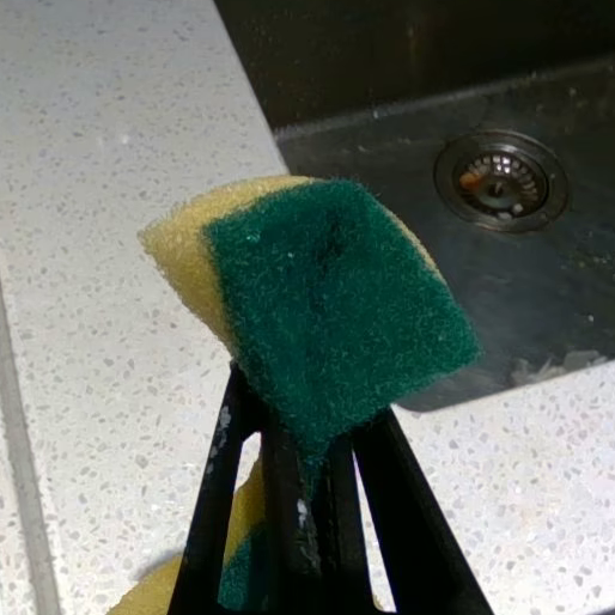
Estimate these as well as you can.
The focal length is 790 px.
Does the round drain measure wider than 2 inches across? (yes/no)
yes
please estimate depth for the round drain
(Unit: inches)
27.7
